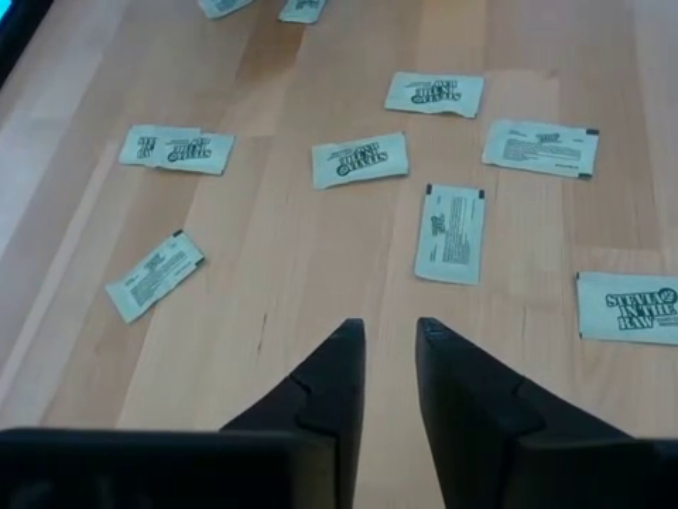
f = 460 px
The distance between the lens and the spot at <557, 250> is 25.2 centimetres.
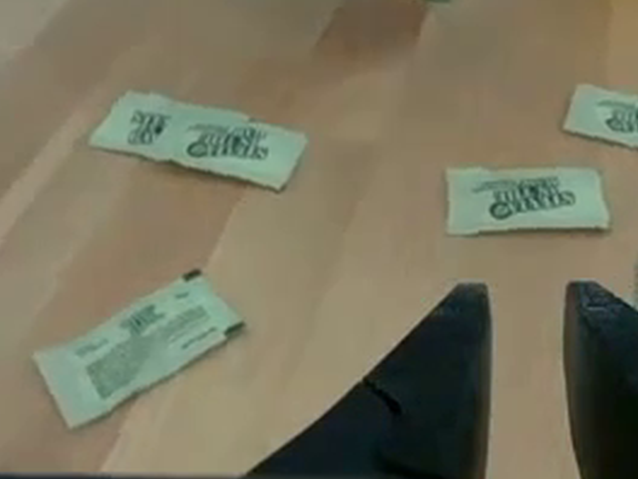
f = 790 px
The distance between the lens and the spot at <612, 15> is 38.2 centimetres.
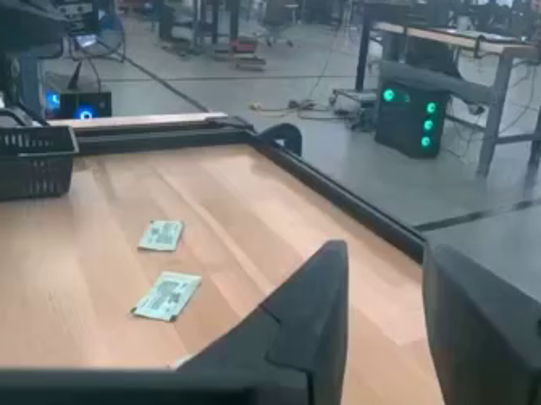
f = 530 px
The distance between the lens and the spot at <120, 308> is 42.3 centimetres.
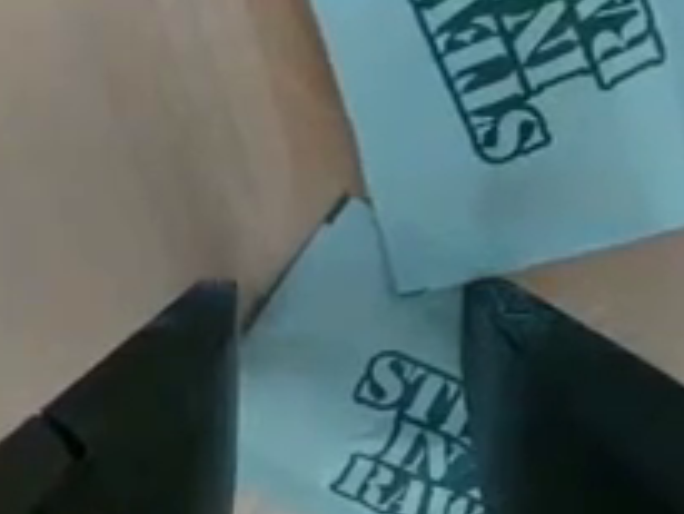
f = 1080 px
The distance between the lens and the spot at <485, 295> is 10.5 centimetres.
